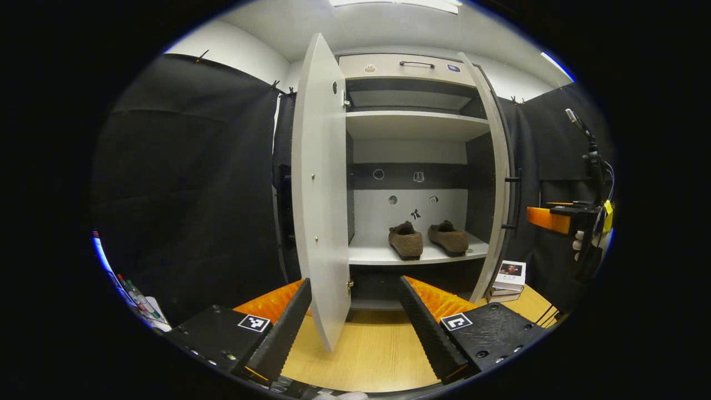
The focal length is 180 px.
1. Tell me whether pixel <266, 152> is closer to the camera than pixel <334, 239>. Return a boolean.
false
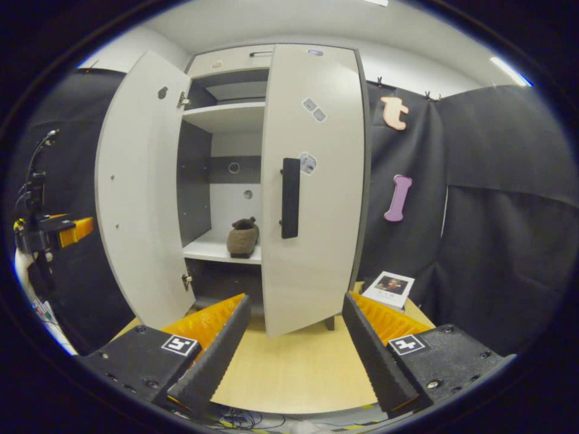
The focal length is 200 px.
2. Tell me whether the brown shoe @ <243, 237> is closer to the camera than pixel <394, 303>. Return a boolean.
true
